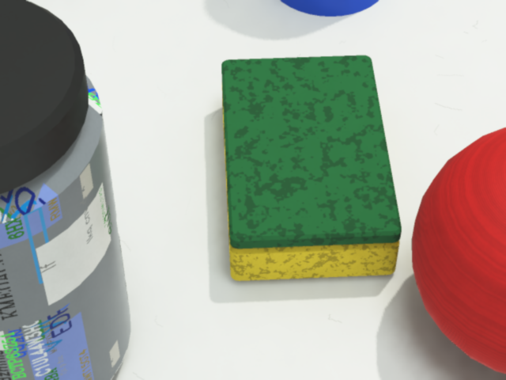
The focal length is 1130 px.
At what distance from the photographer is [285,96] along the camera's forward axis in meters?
0.410

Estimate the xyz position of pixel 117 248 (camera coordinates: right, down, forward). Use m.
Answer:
(-0.039, 0.017, 0.329)

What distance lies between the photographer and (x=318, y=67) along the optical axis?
1.378 ft

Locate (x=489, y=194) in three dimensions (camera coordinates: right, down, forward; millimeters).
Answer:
(67, 1, 322)

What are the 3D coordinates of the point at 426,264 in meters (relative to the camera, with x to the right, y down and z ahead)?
(0.052, 0.022, 0.336)

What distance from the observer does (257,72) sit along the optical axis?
0.418m

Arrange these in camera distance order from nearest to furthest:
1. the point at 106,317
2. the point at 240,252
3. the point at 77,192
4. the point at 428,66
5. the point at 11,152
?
1. the point at 11,152
2. the point at 77,192
3. the point at 106,317
4. the point at 240,252
5. the point at 428,66

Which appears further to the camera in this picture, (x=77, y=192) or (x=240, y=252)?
(x=240, y=252)

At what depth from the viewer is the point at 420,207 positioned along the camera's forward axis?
1.151 ft

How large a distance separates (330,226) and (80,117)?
116 mm

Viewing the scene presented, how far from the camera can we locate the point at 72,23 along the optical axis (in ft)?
1.553

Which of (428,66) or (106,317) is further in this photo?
(428,66)

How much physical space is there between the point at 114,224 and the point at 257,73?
11.8cm

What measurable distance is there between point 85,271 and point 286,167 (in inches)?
4.02

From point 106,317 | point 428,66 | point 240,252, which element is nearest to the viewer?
point 106,317

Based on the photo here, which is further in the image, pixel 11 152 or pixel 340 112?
pixel 340 112

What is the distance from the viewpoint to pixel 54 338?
315mm

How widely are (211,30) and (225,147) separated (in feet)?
0.303

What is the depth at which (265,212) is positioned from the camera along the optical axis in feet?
1.226

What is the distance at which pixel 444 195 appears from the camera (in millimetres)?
334

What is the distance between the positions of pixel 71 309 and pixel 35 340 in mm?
13

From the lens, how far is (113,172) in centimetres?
41.8
